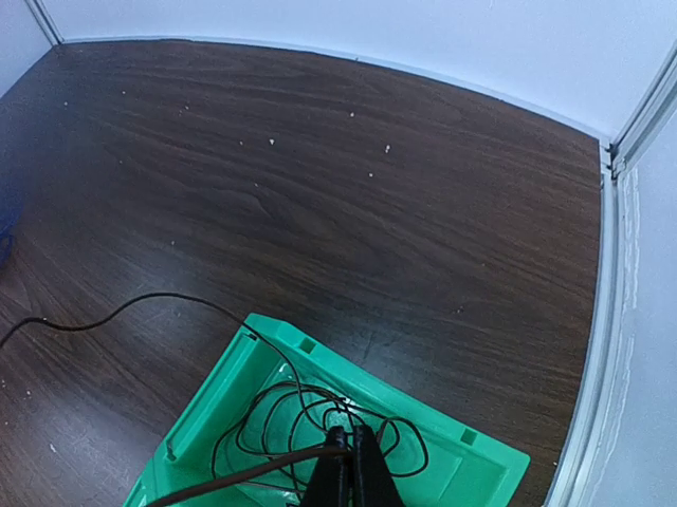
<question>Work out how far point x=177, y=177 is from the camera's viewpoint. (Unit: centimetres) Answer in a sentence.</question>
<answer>The distance between the lens and point x=177, y=177 is 32.5 centimetres.</answer>
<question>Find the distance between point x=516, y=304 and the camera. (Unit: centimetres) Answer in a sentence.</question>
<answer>The depth at point x=516, y=304 is 25.0 centimetres.</answer>
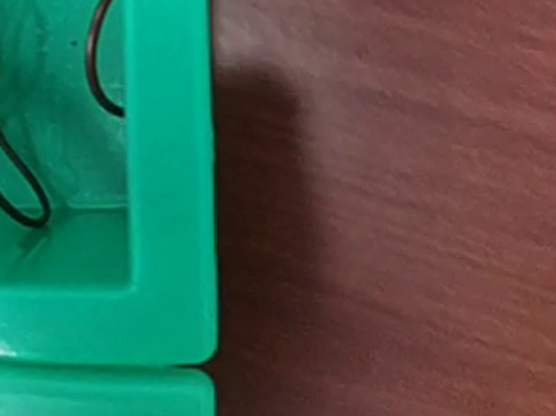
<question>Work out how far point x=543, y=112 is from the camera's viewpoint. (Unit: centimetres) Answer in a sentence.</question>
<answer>The distance between the lens and point x=543, y=112 is 16.1 centimetres.</answer>
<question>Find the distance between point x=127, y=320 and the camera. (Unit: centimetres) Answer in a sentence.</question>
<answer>The depth at point x=127, y=320 is 7.6 centimetres.</answer>
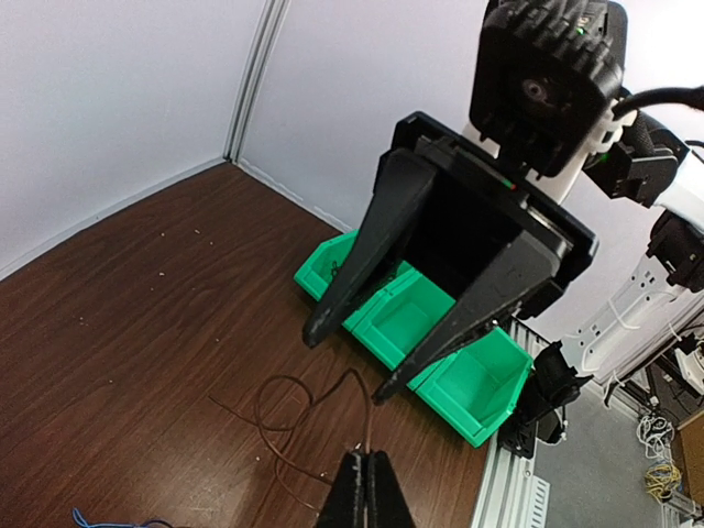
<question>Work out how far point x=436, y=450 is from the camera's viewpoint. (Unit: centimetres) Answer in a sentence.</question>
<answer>The distance between the lens and point x=436, y=450 is 45.7 centimetres.</answer>
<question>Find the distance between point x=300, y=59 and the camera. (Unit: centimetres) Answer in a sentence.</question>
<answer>The depth at point x=300, y=59 is 63.4 centimetres.</answer>
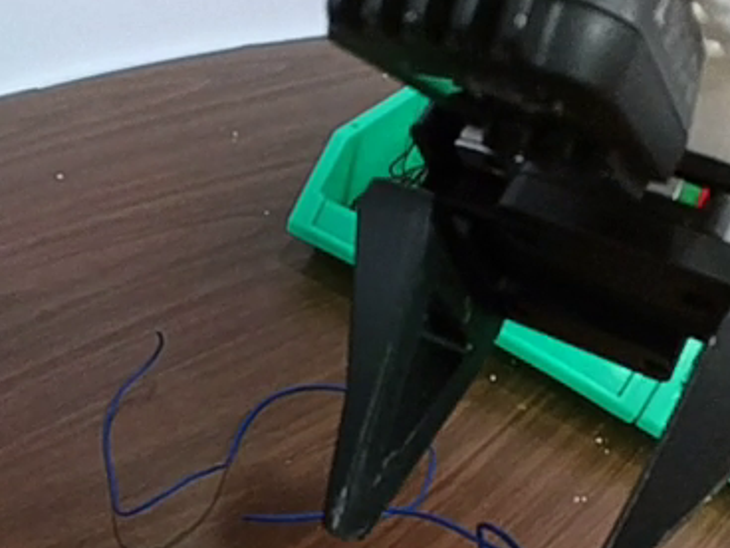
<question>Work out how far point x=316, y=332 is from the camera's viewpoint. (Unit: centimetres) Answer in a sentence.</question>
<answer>The distance between the lens and point x=316, y=332 is 39.2 centimetres.</answer>
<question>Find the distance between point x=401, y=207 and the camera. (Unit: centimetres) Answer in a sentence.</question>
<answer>The depth at point x=401, y=207 is 14.3 centimetres.</answer>
